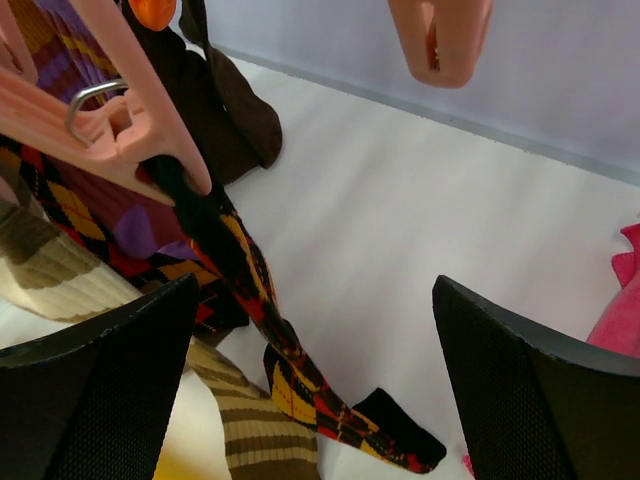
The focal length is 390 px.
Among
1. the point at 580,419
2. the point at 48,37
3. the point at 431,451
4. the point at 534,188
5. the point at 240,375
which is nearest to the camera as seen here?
the point at 580,419

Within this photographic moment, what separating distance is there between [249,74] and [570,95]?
40.1 cm

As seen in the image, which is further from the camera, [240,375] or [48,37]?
[48,37]

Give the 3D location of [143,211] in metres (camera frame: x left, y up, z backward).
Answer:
(0.154, 0.024, -0.337)

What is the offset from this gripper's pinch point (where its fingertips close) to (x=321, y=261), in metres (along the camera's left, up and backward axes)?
(-0.003, -0.003, -0.234)

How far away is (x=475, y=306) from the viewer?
0.113 m

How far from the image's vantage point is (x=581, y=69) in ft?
1.217

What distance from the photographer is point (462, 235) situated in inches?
15.10

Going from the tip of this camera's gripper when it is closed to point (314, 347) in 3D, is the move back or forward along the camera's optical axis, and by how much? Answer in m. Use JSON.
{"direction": "forward", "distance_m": 0.190}

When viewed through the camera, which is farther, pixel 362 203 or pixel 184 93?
pixel 362 203

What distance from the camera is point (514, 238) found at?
0.376 meters

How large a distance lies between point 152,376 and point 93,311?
0.053 m

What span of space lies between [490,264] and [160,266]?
0.305 meters

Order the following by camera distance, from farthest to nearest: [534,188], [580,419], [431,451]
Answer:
[534,188], [431,451], [580,419]

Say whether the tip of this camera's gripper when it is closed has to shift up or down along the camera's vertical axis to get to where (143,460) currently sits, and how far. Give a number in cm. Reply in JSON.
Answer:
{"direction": "down", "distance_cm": 4.2}

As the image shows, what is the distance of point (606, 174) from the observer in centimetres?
40.7

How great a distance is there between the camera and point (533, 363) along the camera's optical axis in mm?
81

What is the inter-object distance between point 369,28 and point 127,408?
18.45 inches

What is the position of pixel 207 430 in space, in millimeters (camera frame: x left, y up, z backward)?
(91, -153, -312)

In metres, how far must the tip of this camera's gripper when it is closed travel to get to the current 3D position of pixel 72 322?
0.097

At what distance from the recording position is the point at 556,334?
3.64 inches

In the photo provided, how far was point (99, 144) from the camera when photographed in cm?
8.1

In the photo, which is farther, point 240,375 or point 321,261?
point 321,261

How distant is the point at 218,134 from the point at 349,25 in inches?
8.48

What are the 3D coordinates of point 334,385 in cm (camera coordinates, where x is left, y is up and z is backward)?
(-1.1, -12.0, -32.0)

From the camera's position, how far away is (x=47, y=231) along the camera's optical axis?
4.61 inches

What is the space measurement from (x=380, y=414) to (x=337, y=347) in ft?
0.208
